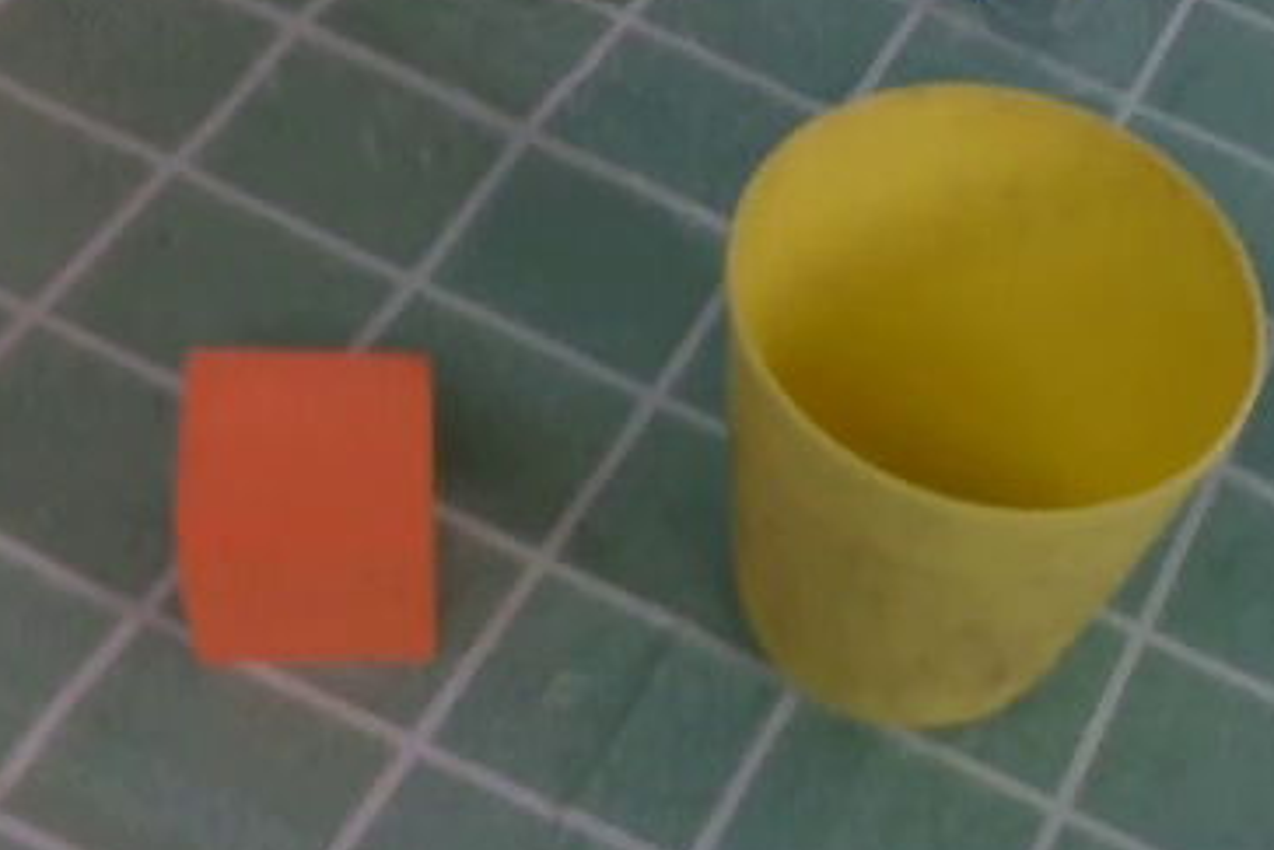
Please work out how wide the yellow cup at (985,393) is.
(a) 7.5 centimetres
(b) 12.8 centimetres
(a) 7.5 centimetres
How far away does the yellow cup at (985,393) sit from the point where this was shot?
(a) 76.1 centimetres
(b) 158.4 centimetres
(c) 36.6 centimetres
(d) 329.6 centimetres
(c) 36.6 centimetres
